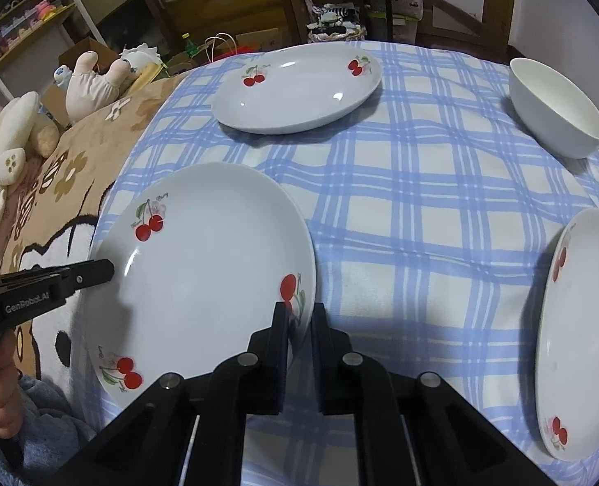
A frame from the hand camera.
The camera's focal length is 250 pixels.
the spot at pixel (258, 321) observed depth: 0.141 metres
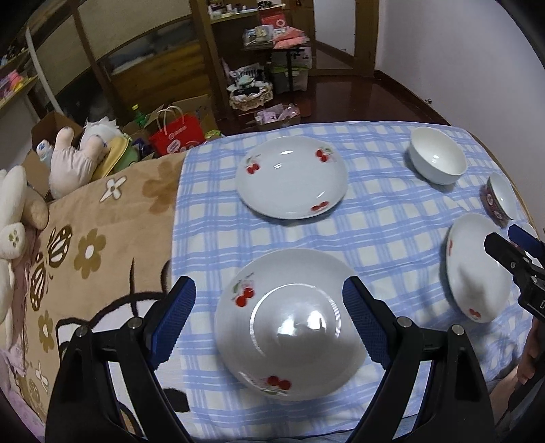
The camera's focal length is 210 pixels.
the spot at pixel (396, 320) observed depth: 0.068 metres
